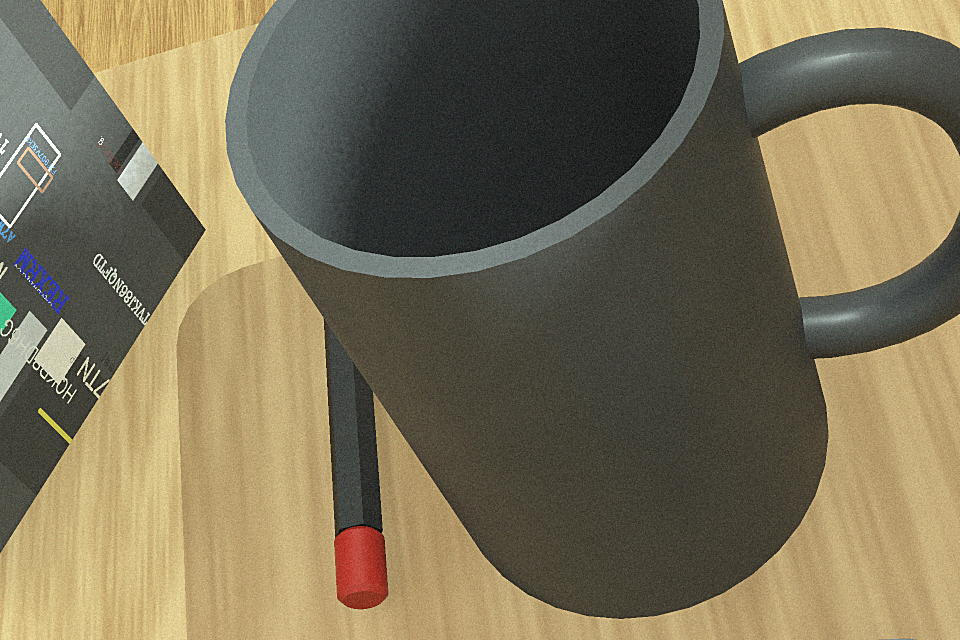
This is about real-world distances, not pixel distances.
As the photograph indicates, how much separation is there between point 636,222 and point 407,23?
0.212 feet

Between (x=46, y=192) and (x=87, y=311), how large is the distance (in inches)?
1.11

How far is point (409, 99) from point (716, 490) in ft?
0.247

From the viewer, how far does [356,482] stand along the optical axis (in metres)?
0.302

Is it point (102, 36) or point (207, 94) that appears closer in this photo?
point (207, 94)

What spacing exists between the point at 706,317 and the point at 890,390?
0.254 feet

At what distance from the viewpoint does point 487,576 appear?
0.964 ft

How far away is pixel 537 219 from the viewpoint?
29.4cm

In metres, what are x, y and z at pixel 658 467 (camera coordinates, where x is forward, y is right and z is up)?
(0.244, 0.025, -0.021)

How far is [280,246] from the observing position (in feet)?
0.710

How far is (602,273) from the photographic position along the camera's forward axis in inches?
8.12

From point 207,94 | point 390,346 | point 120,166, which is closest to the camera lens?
point 390,346

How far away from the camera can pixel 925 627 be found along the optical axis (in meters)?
0.267

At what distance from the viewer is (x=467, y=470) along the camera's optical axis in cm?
24.8

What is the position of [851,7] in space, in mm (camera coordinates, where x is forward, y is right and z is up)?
(340, 74, 62)

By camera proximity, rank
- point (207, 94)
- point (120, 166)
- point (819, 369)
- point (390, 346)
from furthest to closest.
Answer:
point (207, 94) → point (120, 166) → point (819, 369) → point (390, 346)

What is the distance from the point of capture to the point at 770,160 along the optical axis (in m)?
0.325

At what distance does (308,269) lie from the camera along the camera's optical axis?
214 millimetres

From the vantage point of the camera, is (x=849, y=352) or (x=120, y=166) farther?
(x=120, y=166)

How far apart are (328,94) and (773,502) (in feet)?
0.311

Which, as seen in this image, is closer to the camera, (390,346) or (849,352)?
(390,346)

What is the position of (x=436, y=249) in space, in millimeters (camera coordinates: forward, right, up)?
(284, -7, 12)

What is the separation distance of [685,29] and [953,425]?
0.090 m
